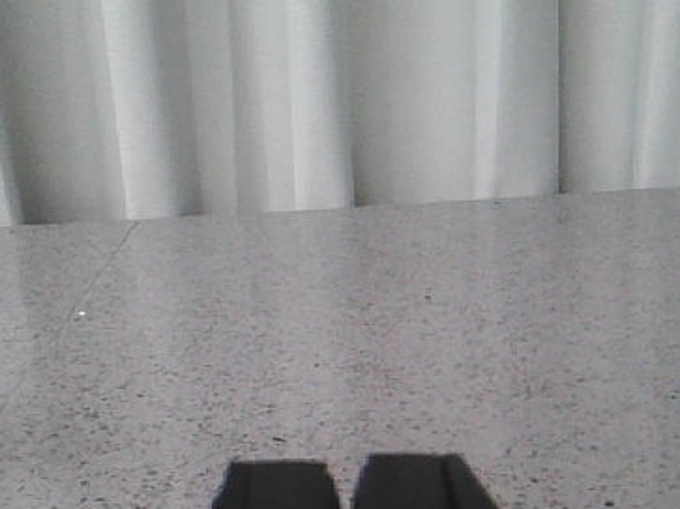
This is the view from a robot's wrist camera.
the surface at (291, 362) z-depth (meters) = 0.440
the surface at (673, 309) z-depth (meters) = 0.483
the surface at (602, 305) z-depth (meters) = 0.490
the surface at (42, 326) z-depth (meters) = 0.500
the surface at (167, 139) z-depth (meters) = 0.711
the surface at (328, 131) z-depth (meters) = 0.710
